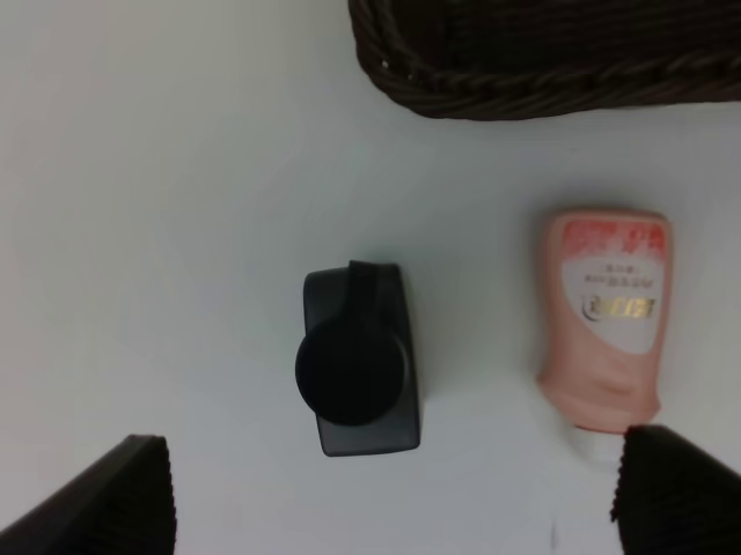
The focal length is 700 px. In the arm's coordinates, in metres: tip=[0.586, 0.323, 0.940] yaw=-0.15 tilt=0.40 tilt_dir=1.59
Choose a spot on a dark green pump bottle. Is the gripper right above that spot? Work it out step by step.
Dark green pump bottle: at (359, 363)
Going straight down, the gripper lands at: (407, 385)
Error right in the picture ≈ -0.014 m
Error up in the picture ≈ 0.007 m
Picture right, in the arm's axes = (cos(yaw), sin(yaw)) = (cos(-0.15), sin(-0.15)) = (0.989, -0.149)
Picture up, in the arm's axes = (-sin(yaw), cos(yaw)) = (0.149, 0.989)
Move = error right × picture right + error up × picture up = -0.014 × (0.989, -0.149) + 0.007 × (0.149, 0.989) = (-0.013, 0.009) m
Goal = tip + move = (0.586, 0.323) + (-0.013, 0.009) = (0.573, 0.332) m
Distance to move = √((-0.013)² + 0.009²) = 0.016 m
Lined up (within 0.02 m)? 0.016 < 0.02, so yes
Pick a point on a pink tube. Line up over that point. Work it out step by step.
Pink tube: at (604, 313)
Going straight down, the gripper lands at: (407, 385)
Error right in the picture ≈ 0.079 m
Error up in the picture ≈ 0.014 m
Picture right, in the arm's axes = (cos(yaw), sin(yaw)) = (cos(-0.15), sin(-0.15)) = (0.989, -0.149)
Picture up, in the arm's axes = (-sin(yaw), cos(yaw)) = (0.149, 0.989)
Move = error right × picture right + error up × picture up = 0.079 × (0.989, -0.149) + 0.014 × (0.149, 0.989) = (0.080, 0.002) m
Goal = tip + move = (0.586, 0.323) + (0.080, 0.002) = (0.666, 0.325) m
Distance to move = √(0.080² + 0.002²) = 0.080 m
Lined up before moving (within 0.02 m)? 0.080 ≥ 0.02, so no
